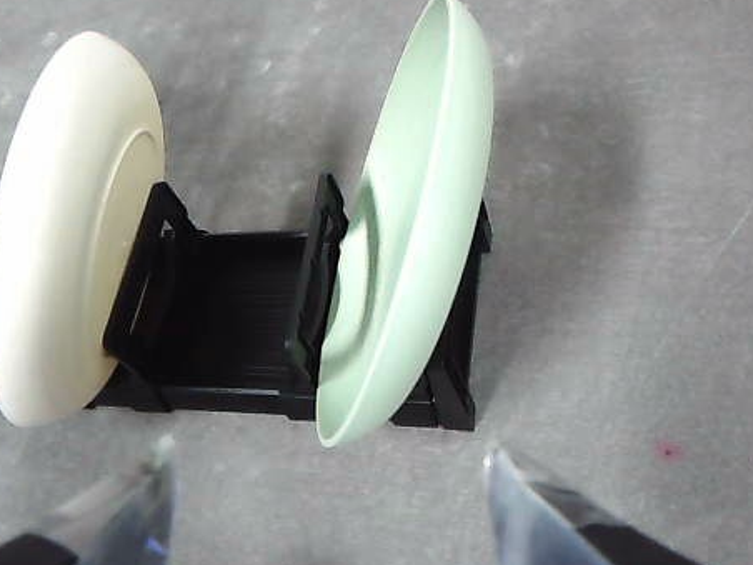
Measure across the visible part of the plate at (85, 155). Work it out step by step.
True size ≈ 17.6 cm
Edge pixels: (20, 423), (115, 43)
Apparent size = sqrt((115 - 20)^2 + (423 - 43)^2) = 392 px
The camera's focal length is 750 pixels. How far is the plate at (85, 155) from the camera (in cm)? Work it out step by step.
Distance from the camera = focal length * true size / apparent size = 750 * 17.6 / 392 = 33.7 cm
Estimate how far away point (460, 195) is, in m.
0.245
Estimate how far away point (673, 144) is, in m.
0.409
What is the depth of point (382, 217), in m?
0.411
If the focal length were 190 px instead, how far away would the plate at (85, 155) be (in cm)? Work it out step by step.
Distance from the camera = focal length * true size / apparent size = 190 * 17.6 / 392 = 8.5 cm
